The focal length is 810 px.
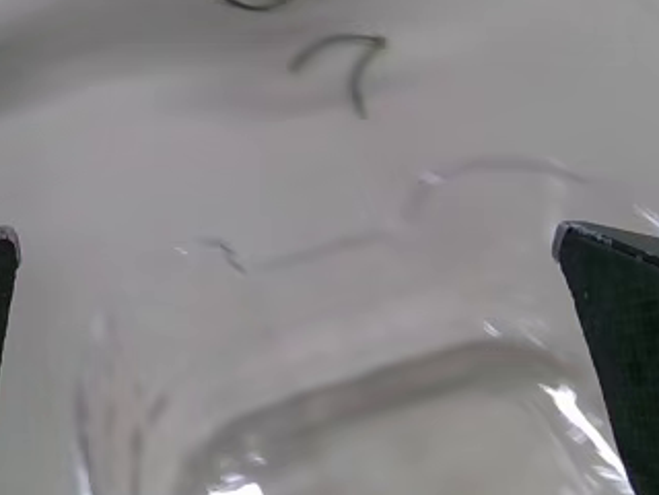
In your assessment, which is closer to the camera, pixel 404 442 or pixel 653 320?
pixel 653 320

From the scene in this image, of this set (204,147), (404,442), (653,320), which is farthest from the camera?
(204,147)

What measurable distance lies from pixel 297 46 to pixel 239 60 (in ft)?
0.091

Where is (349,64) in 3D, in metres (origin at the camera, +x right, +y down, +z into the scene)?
(0.008, -0.082, 0.358)

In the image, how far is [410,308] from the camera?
27.9cm

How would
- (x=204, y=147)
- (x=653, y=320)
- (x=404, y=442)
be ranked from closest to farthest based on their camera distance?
(x=653, y=320) < (x=404, y=442) < (x=204, y=147)

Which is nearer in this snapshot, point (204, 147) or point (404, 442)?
point (404, 442)

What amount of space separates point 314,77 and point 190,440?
17.3 cm

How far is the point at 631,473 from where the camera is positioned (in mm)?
94

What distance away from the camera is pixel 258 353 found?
27.1 cm

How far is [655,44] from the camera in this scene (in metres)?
0.357

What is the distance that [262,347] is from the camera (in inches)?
10.73

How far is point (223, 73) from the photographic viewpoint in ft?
1.174

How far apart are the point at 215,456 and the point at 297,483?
27 mm

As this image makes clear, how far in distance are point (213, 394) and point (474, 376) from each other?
3.29 inches

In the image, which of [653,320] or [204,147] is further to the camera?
[204,147]

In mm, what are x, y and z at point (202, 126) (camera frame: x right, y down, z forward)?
(-55, -52, 337)

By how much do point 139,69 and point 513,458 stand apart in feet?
0.763

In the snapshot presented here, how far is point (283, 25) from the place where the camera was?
37.7cm

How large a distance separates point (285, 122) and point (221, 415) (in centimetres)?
13.3

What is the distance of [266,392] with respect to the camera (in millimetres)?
263

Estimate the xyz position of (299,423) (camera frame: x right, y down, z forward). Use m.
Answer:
(-0.010, 0.055, 0.257)

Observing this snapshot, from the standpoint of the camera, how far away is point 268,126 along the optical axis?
336 millimetres
